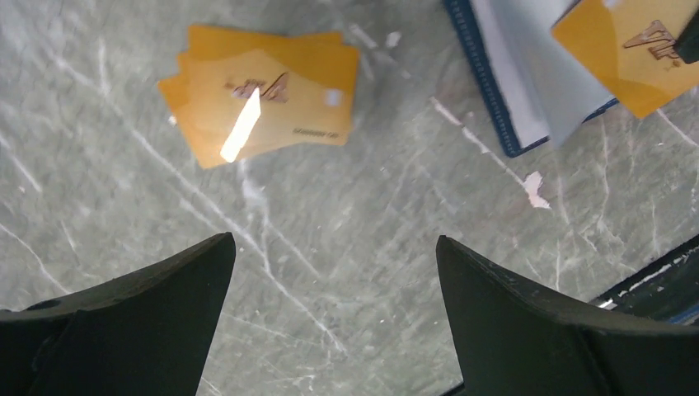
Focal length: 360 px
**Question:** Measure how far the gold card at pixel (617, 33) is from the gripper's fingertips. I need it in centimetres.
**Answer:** 17.4 centimetres.

